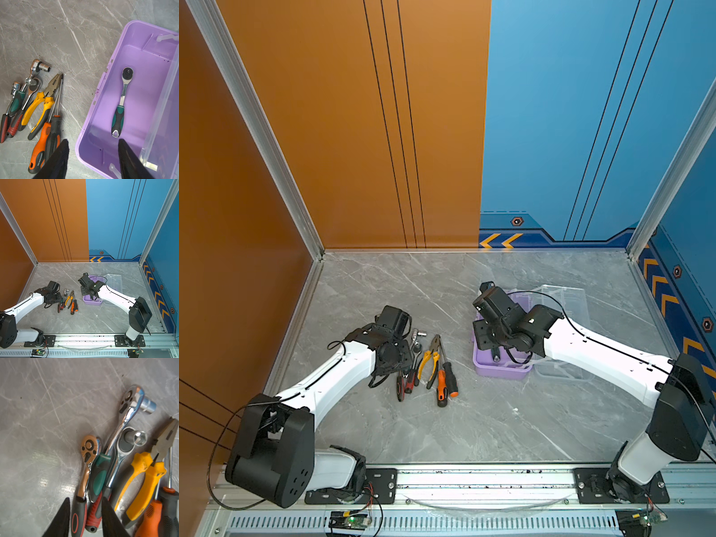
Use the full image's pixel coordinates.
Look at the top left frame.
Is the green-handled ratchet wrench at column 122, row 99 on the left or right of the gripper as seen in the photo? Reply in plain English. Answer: Right, as far as I can tell.
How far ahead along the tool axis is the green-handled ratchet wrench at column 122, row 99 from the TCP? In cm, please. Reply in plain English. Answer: The green-handled ratchet wrench at column 122, row 99: 13.6 centimeters.
